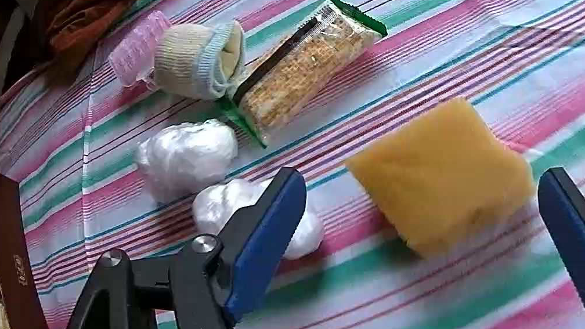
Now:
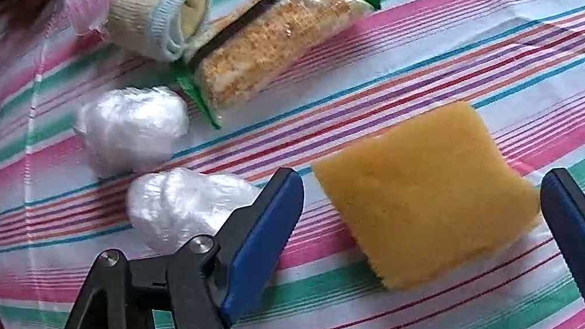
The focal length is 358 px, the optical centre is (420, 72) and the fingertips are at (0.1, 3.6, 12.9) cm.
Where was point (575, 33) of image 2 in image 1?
[554, 31]
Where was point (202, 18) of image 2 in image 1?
[239, 60]
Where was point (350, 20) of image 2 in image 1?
[363, 47]
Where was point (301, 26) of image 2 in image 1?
[324, 57]
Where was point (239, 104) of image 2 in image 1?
[281, 126]
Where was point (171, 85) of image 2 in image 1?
[219, 117]
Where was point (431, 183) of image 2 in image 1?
[439, 165]
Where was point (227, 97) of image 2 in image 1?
[269, 120]
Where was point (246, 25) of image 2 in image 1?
[279, 61]
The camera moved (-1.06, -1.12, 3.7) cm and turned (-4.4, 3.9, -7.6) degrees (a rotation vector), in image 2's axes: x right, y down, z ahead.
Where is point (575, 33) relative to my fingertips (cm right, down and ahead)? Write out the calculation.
Same point in image 1: (554, 31)
Lens distortion: small
With the camera's turn undone = (554, 31) rotated by (4.4, -3.9, 7.6) degrees = (534, 21)
Shift in x = 534 - 575 = -41 px
Pixels from centre = 534 - 420 = 114 px
Depth = (focal length * move right - pixels from centre * move ahead) / shift = (358 * (-1.06) - 114 * 3.7) / (-41) = (-379.48 - 421.8) / (-41) = -801.28 / (-41) = 19.5 cm
Right of the camera ~ 9.1 cm
Down from the camera ~ -2.3 cm
Offset = (right, down, depth) - fingertips = (9.1, -2.3, 19.5) - (0.1, 3.6, 12.9) = (9.0, -5.9, 6.6) cm
Is that point where the fingertips would close? no
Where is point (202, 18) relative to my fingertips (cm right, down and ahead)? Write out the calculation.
Same point in image 1: (239, 60)
Lens distortion: too large to triangulate
Depth by eye ~ 18.0 cm
Right of the camera ~ -12.8 cm
Down from the camera ~ -3.2 cm
Offset = (right, down, depth) - fingertips = (-12.8, -3.2, 18.0) - (0.1, 3.6, 12.9) = (-12.9, -6.8, 5.1) cm
Is that point where the fingertips would close? no
